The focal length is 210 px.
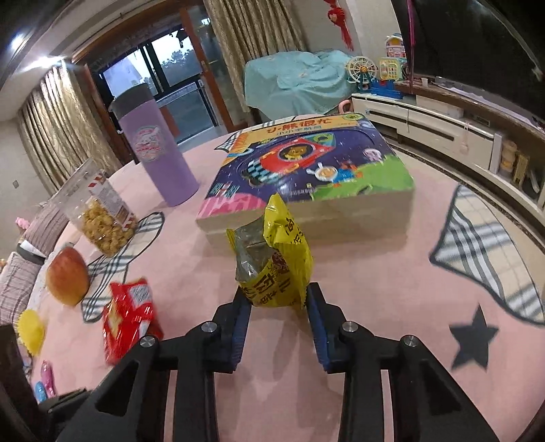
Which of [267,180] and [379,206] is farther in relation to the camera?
[267,180]

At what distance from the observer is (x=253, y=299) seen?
104 mm

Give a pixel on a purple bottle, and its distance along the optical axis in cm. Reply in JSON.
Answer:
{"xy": [157, 149], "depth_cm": 23.7}

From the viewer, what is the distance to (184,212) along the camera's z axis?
0.895ft

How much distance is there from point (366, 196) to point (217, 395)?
16.9cm

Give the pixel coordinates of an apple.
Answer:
(68, 275)

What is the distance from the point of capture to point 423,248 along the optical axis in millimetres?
131

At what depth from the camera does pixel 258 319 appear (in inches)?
5.34

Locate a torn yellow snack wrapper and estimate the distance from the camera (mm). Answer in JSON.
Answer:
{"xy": [276, 261], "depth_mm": 97}

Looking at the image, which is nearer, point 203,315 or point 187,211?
point 203,315

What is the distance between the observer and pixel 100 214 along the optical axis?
0.231m

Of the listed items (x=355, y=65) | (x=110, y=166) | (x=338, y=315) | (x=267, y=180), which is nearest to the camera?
(x=338, y=315)

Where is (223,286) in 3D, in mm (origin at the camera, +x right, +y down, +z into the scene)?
(-43, 44, 164)

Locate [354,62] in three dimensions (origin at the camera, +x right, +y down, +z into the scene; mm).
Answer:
(599, -1328, 1131)

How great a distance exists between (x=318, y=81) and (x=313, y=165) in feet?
5.332

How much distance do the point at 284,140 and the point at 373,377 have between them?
0.230 metres

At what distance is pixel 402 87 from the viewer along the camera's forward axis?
2.924 ft

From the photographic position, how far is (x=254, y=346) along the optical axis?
122 millimetres

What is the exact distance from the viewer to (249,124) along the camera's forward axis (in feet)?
7.177

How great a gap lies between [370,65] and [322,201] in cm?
174.0
